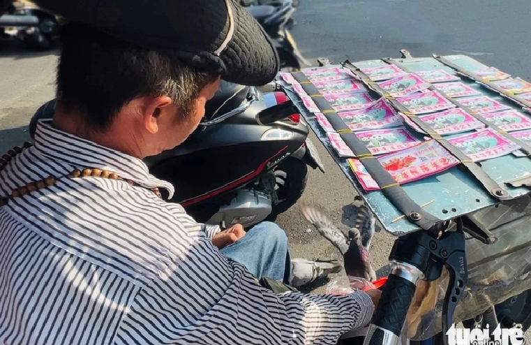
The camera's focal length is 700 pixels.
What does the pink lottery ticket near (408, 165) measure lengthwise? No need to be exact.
6 inches.
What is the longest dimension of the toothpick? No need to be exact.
3 inches.
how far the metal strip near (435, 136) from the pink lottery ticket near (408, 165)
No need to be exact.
3 inches.
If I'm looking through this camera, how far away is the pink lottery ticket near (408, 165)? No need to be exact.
42 inches.
